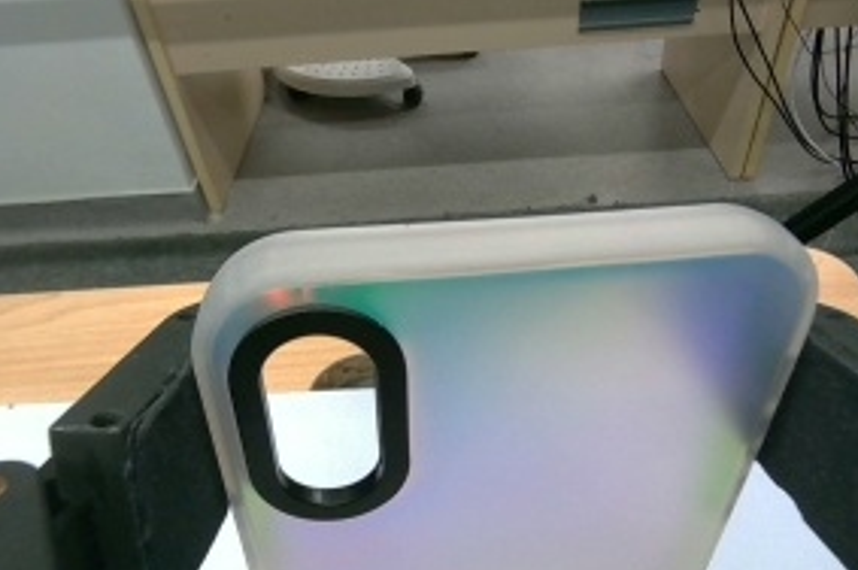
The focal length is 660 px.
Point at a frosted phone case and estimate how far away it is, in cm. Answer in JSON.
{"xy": [580, 341], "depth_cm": 7.3}
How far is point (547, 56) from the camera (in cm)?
200.3
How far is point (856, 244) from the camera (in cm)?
130.8
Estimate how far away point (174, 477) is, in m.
0.071
